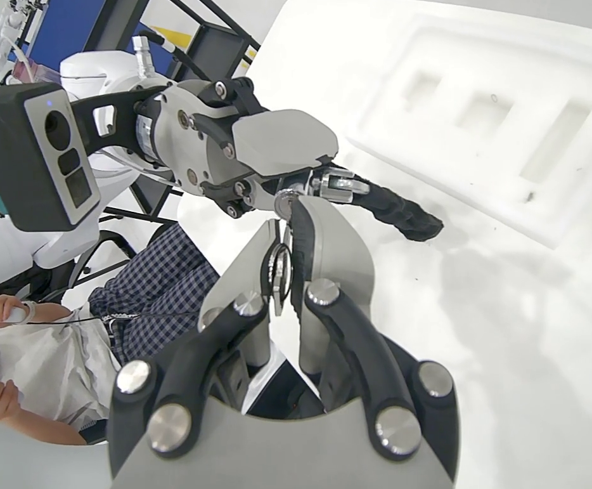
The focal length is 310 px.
point [569, 376] observed depth = 12 inches.
point [464, 251] observed depth = 15 inches.
point [413, 80] observed depth = 16 inches.
point [554, 80] observed depth = 12 inches.
point [87, 82] observed depth = 10 inches.
point [427, 447] observed depth = 2 inches.
